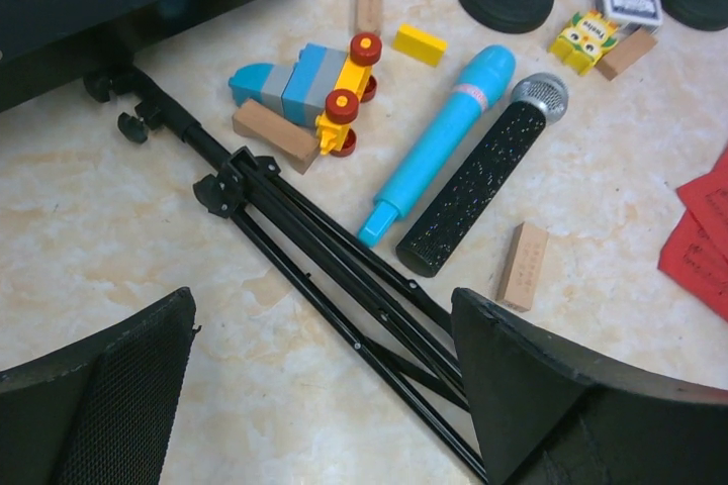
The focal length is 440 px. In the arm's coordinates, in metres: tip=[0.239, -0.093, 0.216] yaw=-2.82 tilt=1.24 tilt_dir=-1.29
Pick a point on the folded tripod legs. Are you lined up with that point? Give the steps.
Folded tripod legs: at (333, 263)
Spot straight below the gripper: (293, 362)
Offset right in the picture ≈ 0.025 m
Offset up in the picture ≈ 0.065 m
Picture right, in the arm's axes = (cos(yaw), sin(yaw)) = (cos(-2.82), sin(-2.82)) = (-0.949, -0.316)
Picture up, in the arm's axes = (-sin(yaw), cos(yaw)) = (0.316, -0.949)
Move = offset right * picture right + offset up * picture up = 0.025 * (-0.949, -0.316) + 0.065 * (0.316, -0.949) = (-0.003, -0.070) m
New position = tip + move = (0.239, -0.093) + (-0.003, -0.070) = (0.236, -0.163) m
Length of the move = sqrt((-0.003)^2 + (-0.070)^2) = 0.070 m
Lined up (within 0.02 m)? 0.070 >= 0.02, so no
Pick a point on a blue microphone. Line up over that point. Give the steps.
Blue microphone: at (439, 141)
Spot straight below the gripper: (293, 362)
Offset right in the picture ≈ 0.118 m
Offset up in the picture ≈ 0.181 m
Picture right, in the arm's axes = (cos(yaw), sin(yaw)) = (cos(-2.82), sin(-2.82)) = (-0.949, -0.316)
Picture up, in the arm's axes = (-sin(yaw), cos(yaw)) = (0.316, -0.949)
Move = offset right * picture right + offset up * picture up = 0.118 * (-0.949, -0.316) + 0.181 * (0.316, -0.949) = (-0.055, -0.209) m
New position = tip + move = (0.239, -0.093) + (-0.055, -0.209) = (0.184, -0.302) m
Length of the move = sqrt((-0.055)^2 + (-0.209)^2) = 0.216 m
Lined up to begin with (within 0.02 m)? 0.216 >= 0.02, so no
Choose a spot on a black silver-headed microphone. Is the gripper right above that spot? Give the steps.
Black silver-headed microphone: at (479, 187)
Spot straight below the gripper: (293, 362)
Offset right in the picture ≈ 0.151 m
Offset up in the picture ≈ 0.139 m
Picture right, in the arm's axes = (cos(yaw), sin(yaw)) = (cos(-2.82), sin(-2.82)) = (-0.949, -0.316)
Picture up, in the arm's axes = (-sin(yaw), cos(yaw)) = (0.316, -0.949)
Move = offset right * picture right + offset up * picture up = 0.151 * (-0.949, -0.316) + 0.139 * (0.316, -0.949) = (-0.099, -0.180) m
New position = tip + move = (0.239, -0.093) + (-0.099, -0.180) = (0.140, -0.273) m
Length of the move = sqrt((-0.099)^2 + (-0.180)^2) = 0.205 m
Lined up (within 0.02 m)? 0.205 >= 0.02, so no
